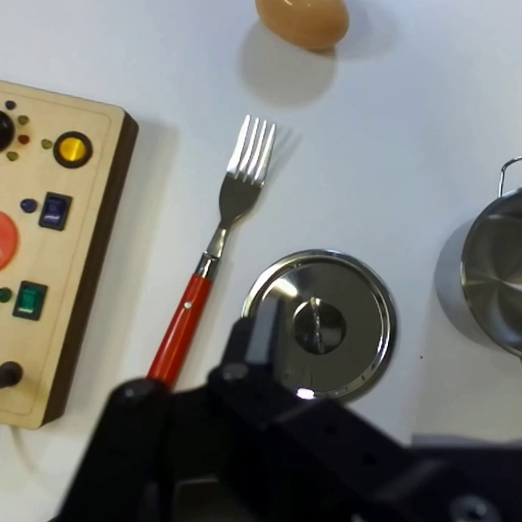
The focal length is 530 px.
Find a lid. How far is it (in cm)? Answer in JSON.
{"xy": [336, 338], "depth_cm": 34.0}
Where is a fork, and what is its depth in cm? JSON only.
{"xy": [245, 175], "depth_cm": 35.0}
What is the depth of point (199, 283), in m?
0.336
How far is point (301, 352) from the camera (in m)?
0.338
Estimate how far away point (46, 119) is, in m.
0.328
